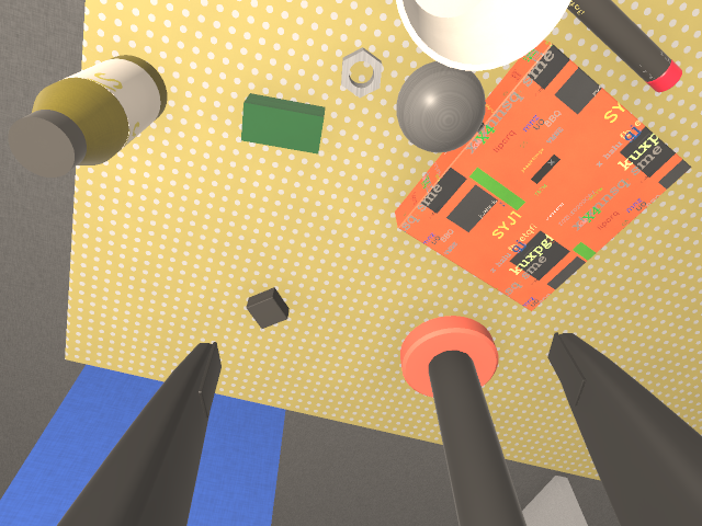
Can you measure the ball seen at x=440, y=107 to the box seen at x=540, y=180 in mm? Reply in plain English.
Looks like 103 mm.
Can you tell me which is farther away, the spot at x=501, y=223 or the ball seen at x=440, y=107? Reply in plain English.
The spot at x=501, y=223, it's more distant.
Which sits in front relative to the camera, the nut seen at x=368, y=86 or the bottle seen at x=88, y=116? Reply in plain English.
the bottle
What's the depth to the block seen at x=282, y=123 in mm? Reply in plain English.
About 321 mm from the camera.
Is the marker seen at x=627, y=42 nearer the camera than the spot at x=332, y=458 is? Return a boolean.
true
What's the extra depth of the spot at x=298, y=464 beyond the box seen at x=540, y=180 in mm? Reply in plain English.
The gap is 1526 mm.
Along the viewing direction, how far away is the spot at x=408, y=220 in mm? Reply in plain English.
358 mm, roughly.
